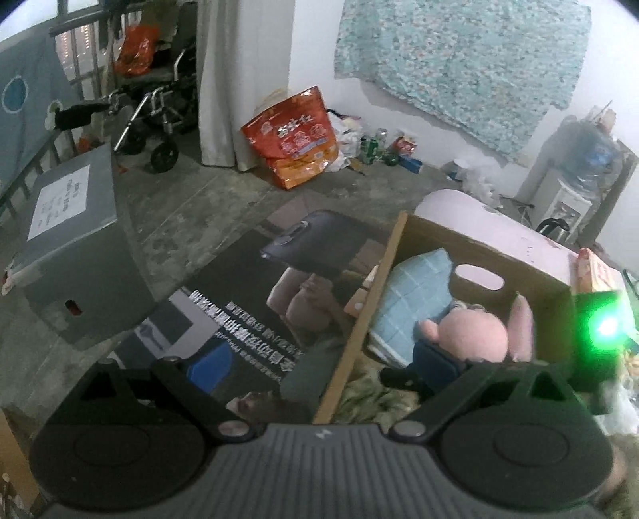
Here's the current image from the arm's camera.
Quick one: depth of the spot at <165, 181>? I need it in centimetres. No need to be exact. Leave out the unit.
133

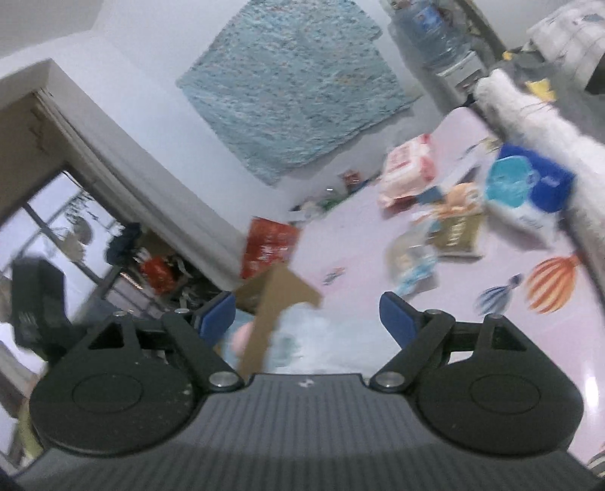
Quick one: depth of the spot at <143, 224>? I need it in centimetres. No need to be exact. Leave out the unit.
228

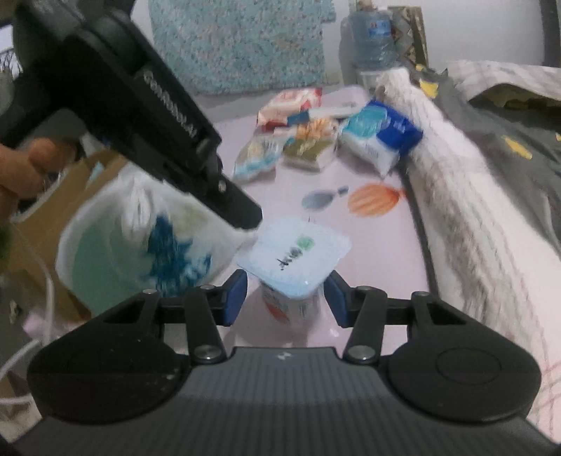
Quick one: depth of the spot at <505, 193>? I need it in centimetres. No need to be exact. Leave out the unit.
19

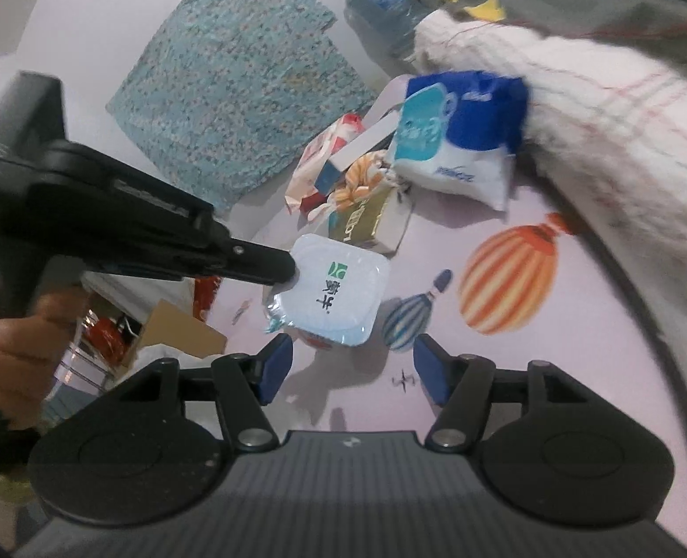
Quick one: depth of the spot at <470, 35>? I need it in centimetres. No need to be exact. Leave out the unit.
22

